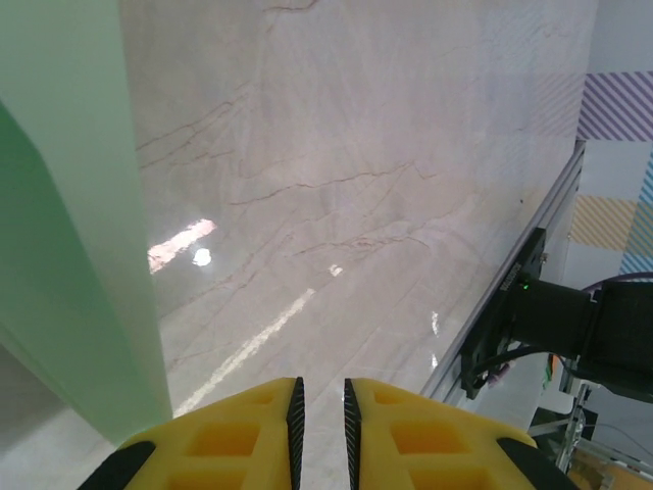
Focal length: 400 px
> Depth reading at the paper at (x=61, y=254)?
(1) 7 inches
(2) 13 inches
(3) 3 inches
3
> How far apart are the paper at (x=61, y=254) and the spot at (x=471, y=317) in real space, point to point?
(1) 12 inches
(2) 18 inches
1
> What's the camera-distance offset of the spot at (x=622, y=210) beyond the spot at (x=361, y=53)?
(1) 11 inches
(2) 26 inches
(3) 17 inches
3
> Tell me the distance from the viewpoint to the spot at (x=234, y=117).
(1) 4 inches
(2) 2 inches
1
